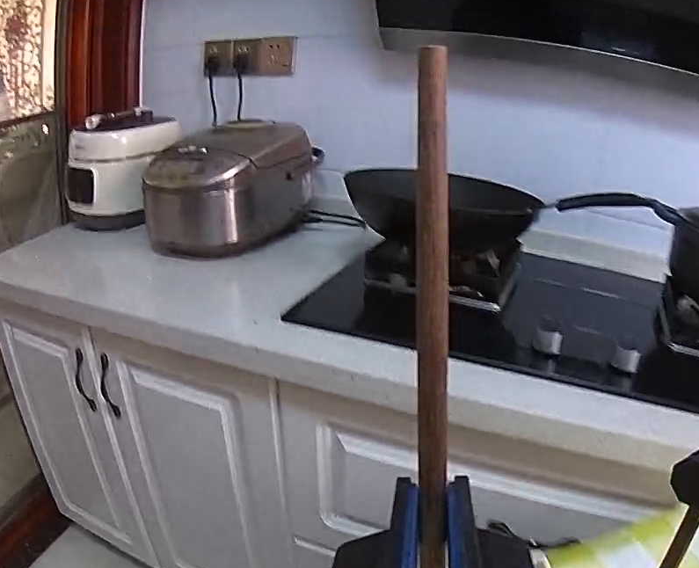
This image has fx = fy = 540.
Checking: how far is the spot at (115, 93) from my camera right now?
51.9 in from the camera.

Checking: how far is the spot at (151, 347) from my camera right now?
30.9 in from the camera.

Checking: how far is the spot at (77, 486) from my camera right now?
43.7 in from the camera.

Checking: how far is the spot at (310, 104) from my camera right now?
46.1 in from the camera.

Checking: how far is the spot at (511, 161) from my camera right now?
40.7 in from the camera.

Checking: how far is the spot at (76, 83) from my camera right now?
49.0 in from the camera.

